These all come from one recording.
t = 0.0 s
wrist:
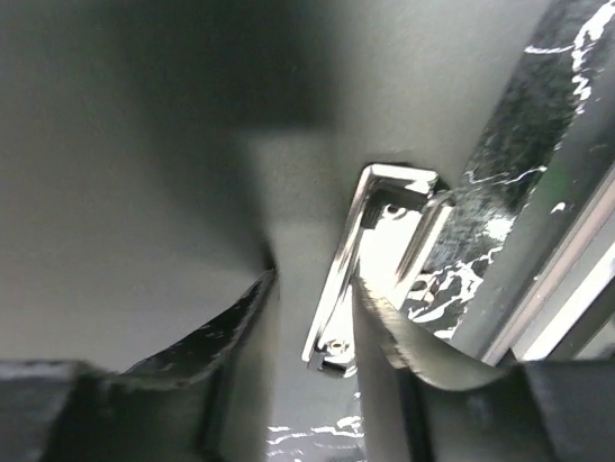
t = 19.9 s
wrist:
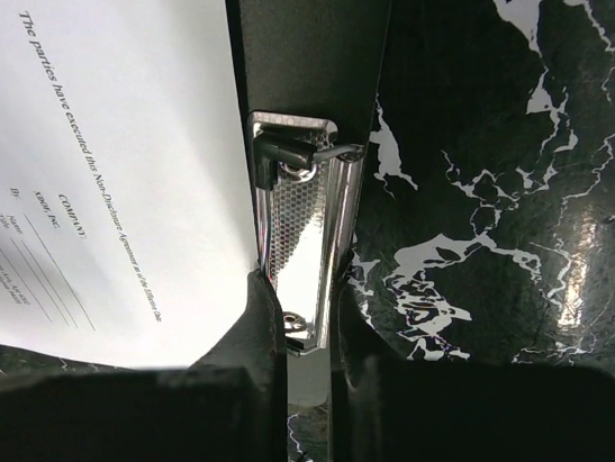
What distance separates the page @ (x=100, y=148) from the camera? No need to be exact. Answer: About 126 millimetres.
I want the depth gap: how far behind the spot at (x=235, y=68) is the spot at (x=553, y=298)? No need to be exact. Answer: 36 millimetres, approximately.
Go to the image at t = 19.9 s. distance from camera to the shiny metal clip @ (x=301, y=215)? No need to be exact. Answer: It's roughly 128 millimetres from the lens.
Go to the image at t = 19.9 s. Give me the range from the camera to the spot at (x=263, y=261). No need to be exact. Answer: I'd say 145 millimetres.
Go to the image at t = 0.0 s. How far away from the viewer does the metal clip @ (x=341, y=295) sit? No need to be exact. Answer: I'd say 162 millimetres.
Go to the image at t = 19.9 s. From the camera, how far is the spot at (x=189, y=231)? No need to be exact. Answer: It's 144 millimetres away.
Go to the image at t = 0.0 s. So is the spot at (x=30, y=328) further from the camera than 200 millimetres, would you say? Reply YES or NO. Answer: NO
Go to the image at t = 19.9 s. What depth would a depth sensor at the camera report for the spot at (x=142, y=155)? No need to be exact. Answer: About 125 millimetres from the camera.
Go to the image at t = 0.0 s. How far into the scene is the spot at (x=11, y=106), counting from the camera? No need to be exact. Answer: 104 millimetres from the camera.
